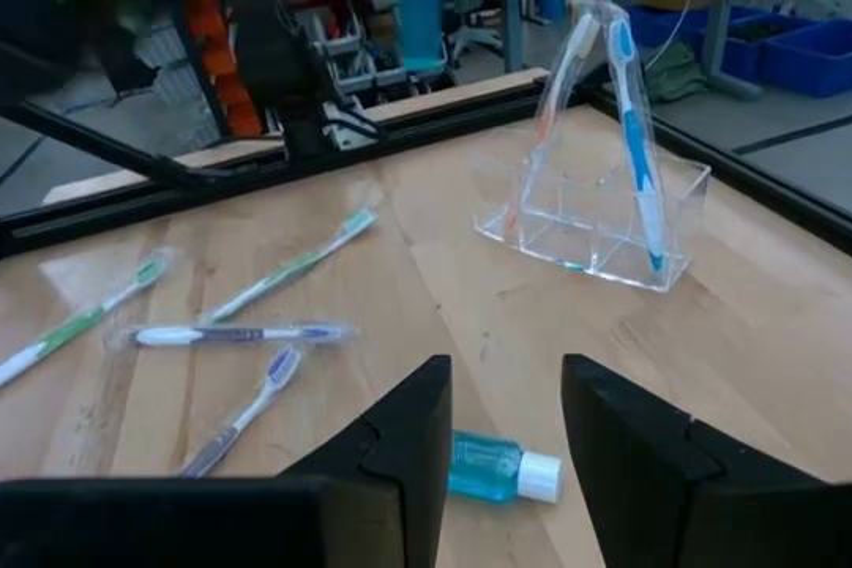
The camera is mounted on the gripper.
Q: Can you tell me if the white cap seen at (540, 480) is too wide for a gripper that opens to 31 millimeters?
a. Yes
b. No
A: b.
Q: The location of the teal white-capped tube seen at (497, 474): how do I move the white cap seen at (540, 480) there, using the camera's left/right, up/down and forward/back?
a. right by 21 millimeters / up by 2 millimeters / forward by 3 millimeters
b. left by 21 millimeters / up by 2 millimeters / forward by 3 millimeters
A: b.
